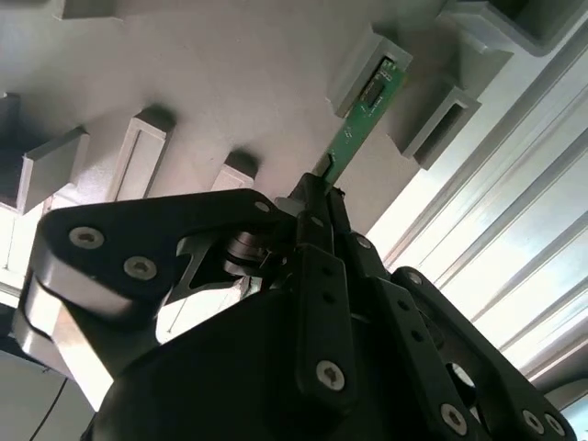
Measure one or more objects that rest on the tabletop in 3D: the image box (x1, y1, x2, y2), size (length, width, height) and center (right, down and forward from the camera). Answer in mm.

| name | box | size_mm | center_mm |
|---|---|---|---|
| gray rectangular slot holder | [327, 27, 413, 118] | [36, 17, 26] | [28, -64, 155] |

